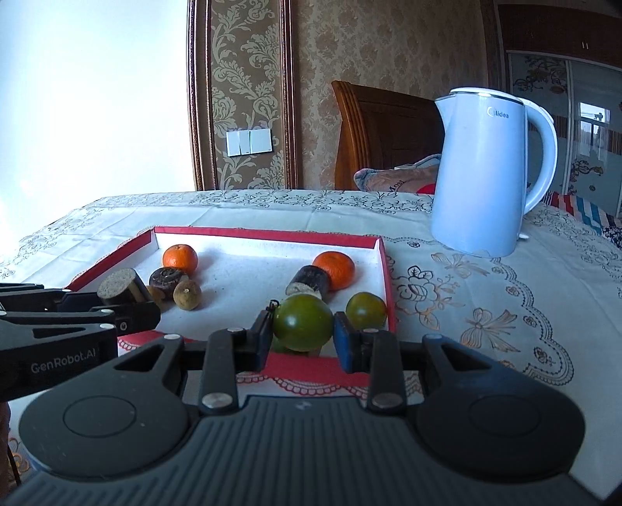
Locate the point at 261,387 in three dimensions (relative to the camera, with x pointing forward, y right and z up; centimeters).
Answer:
(18.2, -2.8, -9.7)

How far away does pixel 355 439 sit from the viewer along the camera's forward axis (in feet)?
0.147

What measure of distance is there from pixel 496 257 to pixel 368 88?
3.862 ft

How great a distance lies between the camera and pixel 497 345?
19.8 cm

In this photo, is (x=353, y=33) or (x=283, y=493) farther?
(x=353, y=33)

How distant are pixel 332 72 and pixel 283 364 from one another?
4.259 feet

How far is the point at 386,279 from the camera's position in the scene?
26.4cm

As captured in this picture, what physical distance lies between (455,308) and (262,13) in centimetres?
114.1

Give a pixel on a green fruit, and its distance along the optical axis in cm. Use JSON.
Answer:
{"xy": [366, 310], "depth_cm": 22.1}

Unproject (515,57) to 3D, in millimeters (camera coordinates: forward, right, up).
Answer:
(2178, 2558, 2251)

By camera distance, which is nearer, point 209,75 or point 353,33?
point 209,75

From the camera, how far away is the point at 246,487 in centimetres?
3.3

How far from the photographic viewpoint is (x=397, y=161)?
53.21 inches

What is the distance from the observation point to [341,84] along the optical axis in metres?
1.139

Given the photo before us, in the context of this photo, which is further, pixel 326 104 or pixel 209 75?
pixel 326 104

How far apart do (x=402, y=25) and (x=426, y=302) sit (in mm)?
1733

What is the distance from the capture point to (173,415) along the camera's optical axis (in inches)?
1.89

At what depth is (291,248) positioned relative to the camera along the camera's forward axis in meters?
0.350
